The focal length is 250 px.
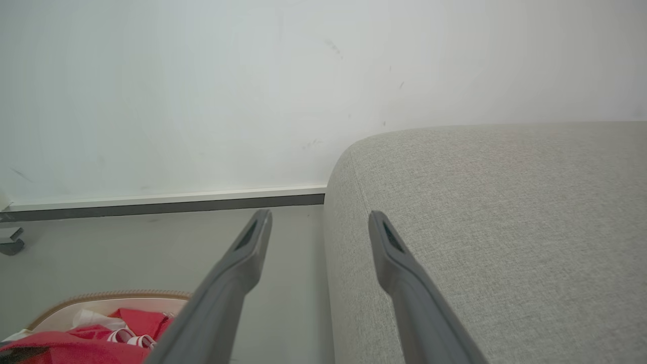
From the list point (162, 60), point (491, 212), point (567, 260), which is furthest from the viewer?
point (162, 60)

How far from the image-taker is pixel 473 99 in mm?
604

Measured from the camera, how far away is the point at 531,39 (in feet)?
1.706

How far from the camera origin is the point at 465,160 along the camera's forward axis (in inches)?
11.34

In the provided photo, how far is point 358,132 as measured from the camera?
25.30 inches

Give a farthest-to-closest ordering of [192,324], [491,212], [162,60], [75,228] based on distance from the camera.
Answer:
[75,228] > [162,60] > [491,212] > [192,324]

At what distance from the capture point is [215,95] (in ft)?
1.857

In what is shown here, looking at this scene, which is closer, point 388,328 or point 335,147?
point 388,328

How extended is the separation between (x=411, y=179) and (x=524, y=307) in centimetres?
16.0

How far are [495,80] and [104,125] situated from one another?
95.9cm

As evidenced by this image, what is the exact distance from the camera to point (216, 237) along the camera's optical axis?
692mm

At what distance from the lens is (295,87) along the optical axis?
566mm

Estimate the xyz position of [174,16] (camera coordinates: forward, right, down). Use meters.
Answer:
(0.468, -0.290, -0.361)

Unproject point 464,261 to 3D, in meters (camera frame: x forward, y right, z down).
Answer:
(0.193, 0.113, 0.048)

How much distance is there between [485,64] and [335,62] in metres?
0.347

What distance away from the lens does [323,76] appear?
55.3 centimetres

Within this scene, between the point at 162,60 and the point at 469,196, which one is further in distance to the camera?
the point at 162,60

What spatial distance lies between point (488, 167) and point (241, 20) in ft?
1.692

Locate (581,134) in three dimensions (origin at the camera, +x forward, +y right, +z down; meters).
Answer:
(0.311, 0.346, -0.089)

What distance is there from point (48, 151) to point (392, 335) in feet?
3.037

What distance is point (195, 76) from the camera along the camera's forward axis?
1.764 feet

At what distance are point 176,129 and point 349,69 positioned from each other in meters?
0.443

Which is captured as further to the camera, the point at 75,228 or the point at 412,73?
the point at 75,228
